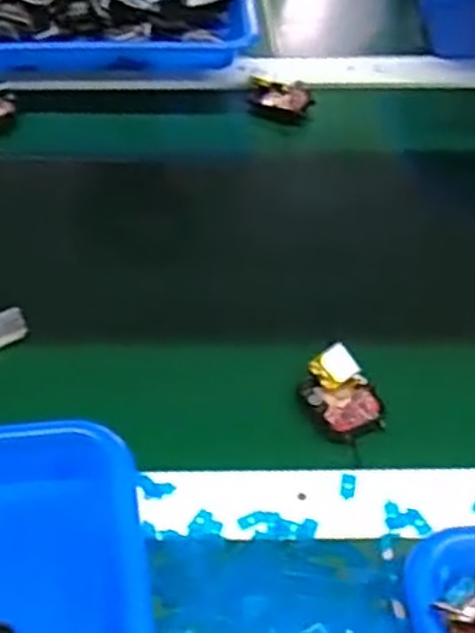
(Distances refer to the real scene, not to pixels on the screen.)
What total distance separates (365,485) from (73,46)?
0.43 meters

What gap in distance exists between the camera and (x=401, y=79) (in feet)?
2.47

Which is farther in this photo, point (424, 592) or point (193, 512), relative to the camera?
point (193, 512)

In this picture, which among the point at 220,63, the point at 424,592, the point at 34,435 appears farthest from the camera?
the point at 220,63

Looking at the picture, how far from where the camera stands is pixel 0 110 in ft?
2.19

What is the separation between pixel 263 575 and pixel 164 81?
1.483 ft

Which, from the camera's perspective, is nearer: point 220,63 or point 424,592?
point 424,592

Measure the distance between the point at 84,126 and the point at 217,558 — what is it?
43.7cm

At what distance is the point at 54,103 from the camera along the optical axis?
27.22 inches

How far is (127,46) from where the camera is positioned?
696mm

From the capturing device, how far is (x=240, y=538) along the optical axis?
0.41 metres

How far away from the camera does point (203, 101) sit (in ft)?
2.43

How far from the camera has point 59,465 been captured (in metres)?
0.41

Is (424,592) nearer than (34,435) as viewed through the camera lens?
Yes

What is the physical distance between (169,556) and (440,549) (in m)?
0.12

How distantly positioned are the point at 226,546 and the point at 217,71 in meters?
0.44

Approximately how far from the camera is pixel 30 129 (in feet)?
2.30

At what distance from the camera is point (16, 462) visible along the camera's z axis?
41.8 cm

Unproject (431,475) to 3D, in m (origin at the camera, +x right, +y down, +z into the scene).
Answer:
(0.099, 0.081, 0.441)

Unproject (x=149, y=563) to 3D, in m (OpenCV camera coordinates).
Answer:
(-0.041, 0.115, 0.391)

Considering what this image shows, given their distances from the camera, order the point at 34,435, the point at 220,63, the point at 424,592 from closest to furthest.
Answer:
the point at 424,592, the point at 34,435, the point at 220,63

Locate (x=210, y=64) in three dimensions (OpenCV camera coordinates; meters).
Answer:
(-0.023, -0.196, 0.718)

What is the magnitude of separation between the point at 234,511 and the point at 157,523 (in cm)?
3.8
